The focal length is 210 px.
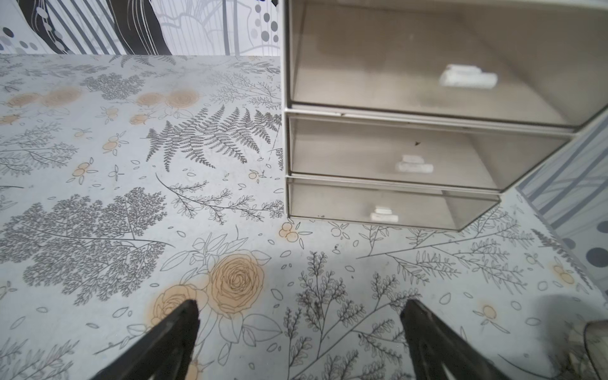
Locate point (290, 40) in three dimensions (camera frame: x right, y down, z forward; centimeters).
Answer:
(-0.4, -5.7, 8.8)

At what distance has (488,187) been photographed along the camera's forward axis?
145mm

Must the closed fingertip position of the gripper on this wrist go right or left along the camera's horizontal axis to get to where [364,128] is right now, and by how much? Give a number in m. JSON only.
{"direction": "right", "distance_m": 0.034}

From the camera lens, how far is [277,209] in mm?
189

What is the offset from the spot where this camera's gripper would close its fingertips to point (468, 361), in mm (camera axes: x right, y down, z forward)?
(48, -4, -33)

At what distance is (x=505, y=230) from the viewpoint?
0.615 ft

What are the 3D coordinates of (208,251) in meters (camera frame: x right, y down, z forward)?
(-0.072, 0.045, 0.165)

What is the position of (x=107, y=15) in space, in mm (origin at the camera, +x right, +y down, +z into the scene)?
(-306, -257, 336)

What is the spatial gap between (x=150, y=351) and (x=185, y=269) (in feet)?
0.322

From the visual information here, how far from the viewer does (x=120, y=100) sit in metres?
0.270

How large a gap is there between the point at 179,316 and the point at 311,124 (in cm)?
10.1

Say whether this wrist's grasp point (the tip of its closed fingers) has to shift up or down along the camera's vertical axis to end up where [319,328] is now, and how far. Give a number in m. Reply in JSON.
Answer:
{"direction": "down", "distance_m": 0.034}

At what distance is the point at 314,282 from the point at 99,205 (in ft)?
0.634

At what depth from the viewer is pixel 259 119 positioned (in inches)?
10.31

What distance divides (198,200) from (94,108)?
0.661 ft

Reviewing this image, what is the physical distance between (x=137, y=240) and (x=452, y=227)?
0.853 ft

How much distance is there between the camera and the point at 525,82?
0.095 m

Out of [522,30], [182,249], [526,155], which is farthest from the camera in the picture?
[182,249]

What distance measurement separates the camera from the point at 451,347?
6.7 centimetres

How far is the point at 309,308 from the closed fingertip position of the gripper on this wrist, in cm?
5.6

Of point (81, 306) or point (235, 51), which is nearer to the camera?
point (81, 306)

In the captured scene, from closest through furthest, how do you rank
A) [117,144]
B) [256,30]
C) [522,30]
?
1. [522,30]
2. [117,144]
3. [256,30]

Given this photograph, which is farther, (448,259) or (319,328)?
(448,259)

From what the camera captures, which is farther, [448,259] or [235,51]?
[235,51]

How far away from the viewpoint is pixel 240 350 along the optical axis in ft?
0.428

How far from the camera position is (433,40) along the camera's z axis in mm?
86

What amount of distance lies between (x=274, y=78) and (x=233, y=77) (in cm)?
6.0
